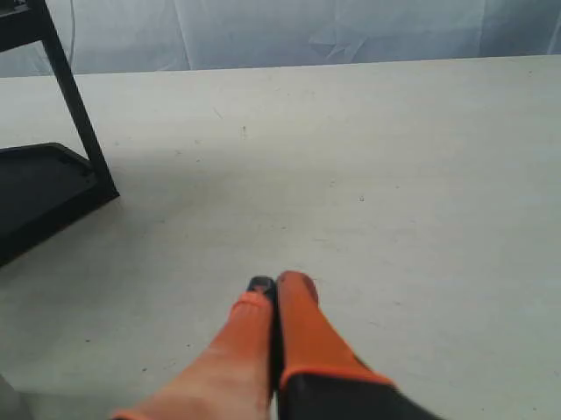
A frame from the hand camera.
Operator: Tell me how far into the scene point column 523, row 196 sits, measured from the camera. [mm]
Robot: Its depth is about 367 mm.
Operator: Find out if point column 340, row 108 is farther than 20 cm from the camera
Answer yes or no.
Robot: Yes.
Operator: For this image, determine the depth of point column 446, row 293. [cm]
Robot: Its depth is about 29.7 cm.
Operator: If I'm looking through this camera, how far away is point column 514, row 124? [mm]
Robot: The depth is 452 mm.
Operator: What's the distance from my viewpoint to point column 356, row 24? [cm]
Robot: I'd say 65.6 cm.
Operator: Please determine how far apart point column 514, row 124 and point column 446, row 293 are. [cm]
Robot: 24.6 cm
